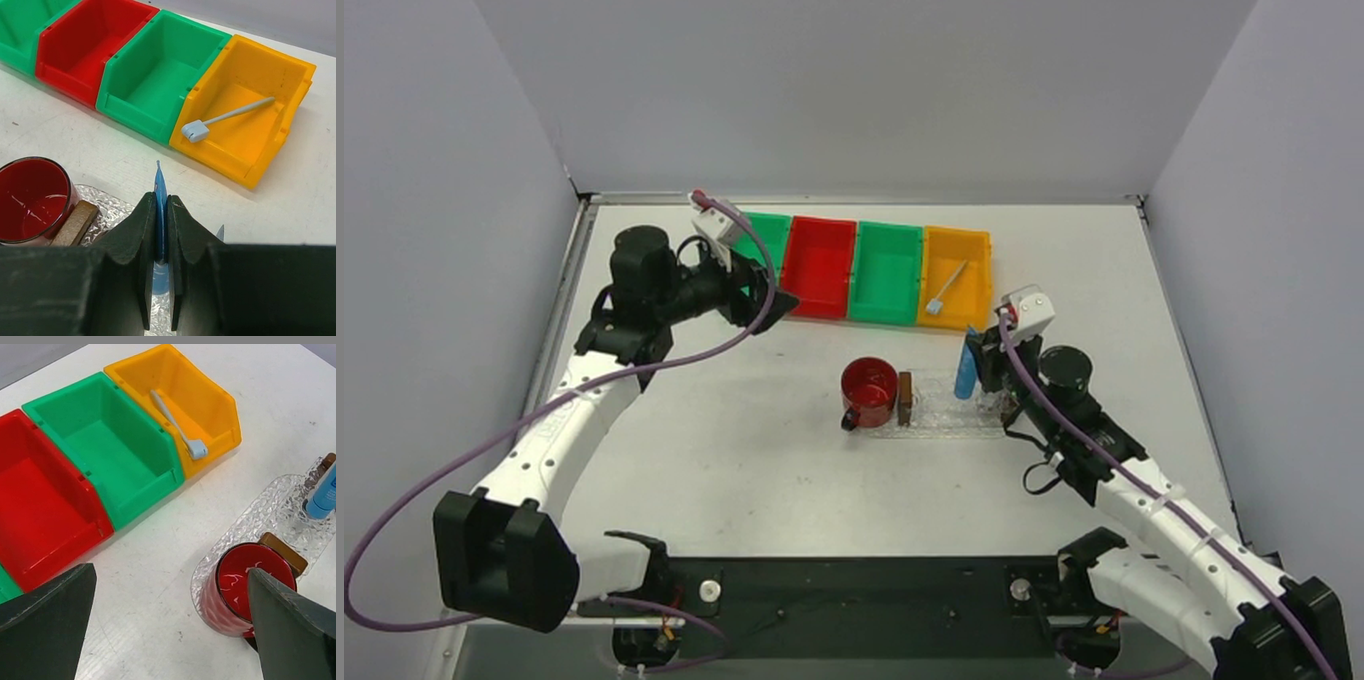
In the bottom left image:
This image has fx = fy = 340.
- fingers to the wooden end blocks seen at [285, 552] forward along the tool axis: 5.5 inches
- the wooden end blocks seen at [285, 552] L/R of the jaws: Right
